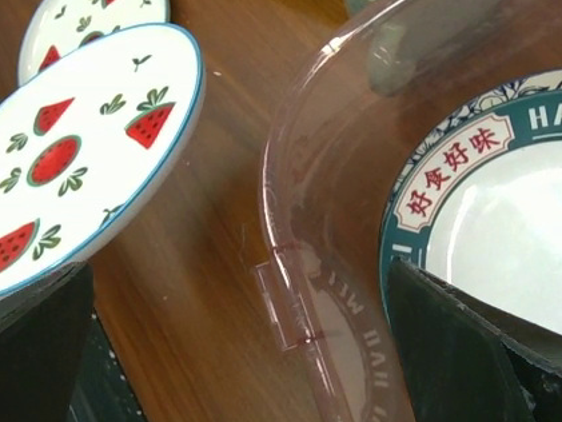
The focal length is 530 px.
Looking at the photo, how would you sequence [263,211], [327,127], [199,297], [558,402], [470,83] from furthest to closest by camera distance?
1. [199,297]
2. [470,83]
3. [327,127]
4. [263,211]
5. [558,402]

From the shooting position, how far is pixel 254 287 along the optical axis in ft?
1.384

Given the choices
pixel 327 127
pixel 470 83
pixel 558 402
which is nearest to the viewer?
pixel 558 402

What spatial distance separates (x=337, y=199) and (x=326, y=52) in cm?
16.9

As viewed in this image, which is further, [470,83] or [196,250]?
[196,250]

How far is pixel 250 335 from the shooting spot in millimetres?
414

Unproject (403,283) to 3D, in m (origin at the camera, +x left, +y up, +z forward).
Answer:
(-0.031, -0.019, 0.138)

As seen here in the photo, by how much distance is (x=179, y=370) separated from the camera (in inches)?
17.05

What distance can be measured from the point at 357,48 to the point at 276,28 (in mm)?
227

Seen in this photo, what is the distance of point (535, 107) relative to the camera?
0.307 metres

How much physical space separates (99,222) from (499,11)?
231 millimetres

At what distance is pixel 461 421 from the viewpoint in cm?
10.2

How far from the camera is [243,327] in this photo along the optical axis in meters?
0.418

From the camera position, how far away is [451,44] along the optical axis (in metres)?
0.298

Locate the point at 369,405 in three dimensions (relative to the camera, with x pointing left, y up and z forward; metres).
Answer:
(-0.053, -0.118, 0.323)

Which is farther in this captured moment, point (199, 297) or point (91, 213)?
point (199, 297)

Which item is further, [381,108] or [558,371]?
[381,108]

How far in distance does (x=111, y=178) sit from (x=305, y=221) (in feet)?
0.333

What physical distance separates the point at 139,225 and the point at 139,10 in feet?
0.727

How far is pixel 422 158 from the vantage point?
1.064 ft

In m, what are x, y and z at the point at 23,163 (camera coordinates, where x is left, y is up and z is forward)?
(0.162, 0.030, 0.318)

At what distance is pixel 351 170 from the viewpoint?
0.411m

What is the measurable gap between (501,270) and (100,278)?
346 millimetres
